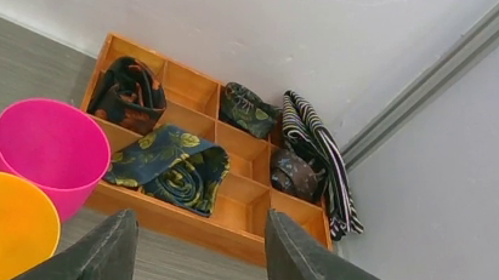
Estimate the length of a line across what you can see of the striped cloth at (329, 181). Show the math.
Physical span: about 23.0 cm
Edge pixels: (285, 92), (353, 230)
Apparent span = sqrt((353 - 285)^2 + (230 - 92)^2) = 154 px
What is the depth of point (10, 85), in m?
0.57
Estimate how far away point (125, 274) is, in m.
0.13
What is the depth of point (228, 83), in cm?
69.7
